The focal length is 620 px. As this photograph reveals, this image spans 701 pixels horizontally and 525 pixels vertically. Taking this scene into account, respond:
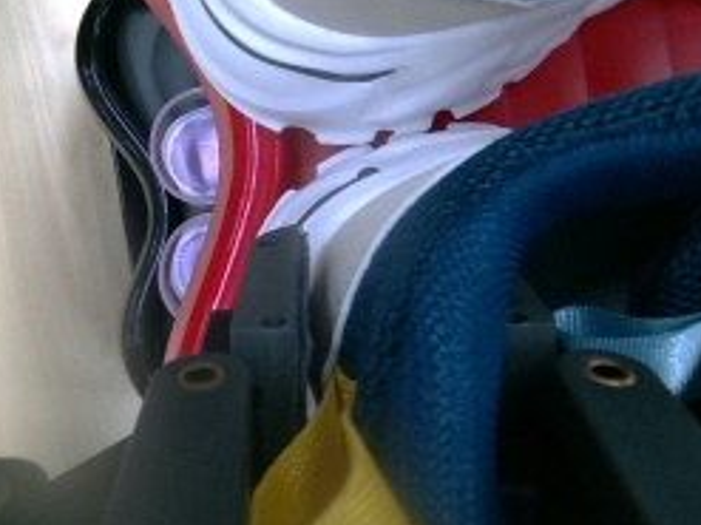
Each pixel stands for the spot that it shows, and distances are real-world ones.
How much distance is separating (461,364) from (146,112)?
0.321m

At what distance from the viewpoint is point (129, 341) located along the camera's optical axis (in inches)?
13.47

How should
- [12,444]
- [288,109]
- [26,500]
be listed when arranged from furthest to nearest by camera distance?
1. [12,444]
2. [288,109]
3. [26,500]

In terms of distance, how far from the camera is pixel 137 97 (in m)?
0.348

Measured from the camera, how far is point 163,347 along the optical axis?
1.138 ft

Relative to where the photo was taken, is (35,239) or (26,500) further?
(35,239)

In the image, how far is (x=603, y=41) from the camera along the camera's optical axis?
139 mm

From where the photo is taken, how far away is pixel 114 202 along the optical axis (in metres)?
0.434

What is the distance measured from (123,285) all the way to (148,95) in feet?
0.489

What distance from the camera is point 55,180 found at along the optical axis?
419 mm

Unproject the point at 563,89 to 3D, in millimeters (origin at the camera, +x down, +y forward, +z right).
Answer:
(-40, 143, 48)

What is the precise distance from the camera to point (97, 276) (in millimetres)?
429

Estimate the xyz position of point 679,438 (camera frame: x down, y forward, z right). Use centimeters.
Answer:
(1.7, 6.3, 3.2)

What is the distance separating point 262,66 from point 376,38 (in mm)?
24

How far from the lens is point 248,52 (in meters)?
0.122

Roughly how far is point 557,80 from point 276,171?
0.069 m

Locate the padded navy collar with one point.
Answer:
[449, 327]
